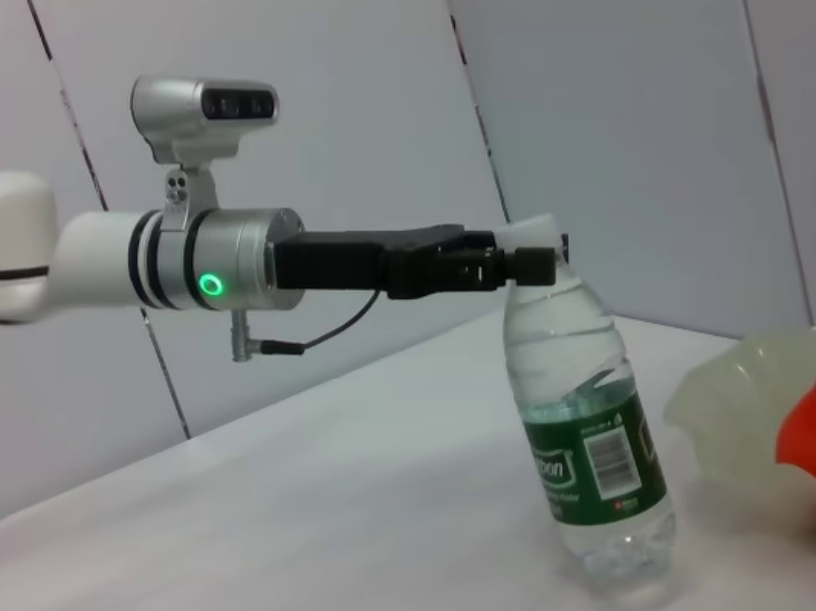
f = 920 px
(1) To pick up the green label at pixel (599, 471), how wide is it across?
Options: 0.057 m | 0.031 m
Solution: 0.057 m
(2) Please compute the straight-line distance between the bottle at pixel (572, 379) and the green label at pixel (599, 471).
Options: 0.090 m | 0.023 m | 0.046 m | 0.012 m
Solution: 0.046 m
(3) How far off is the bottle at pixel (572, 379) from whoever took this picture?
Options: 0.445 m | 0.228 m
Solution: 0.445 m
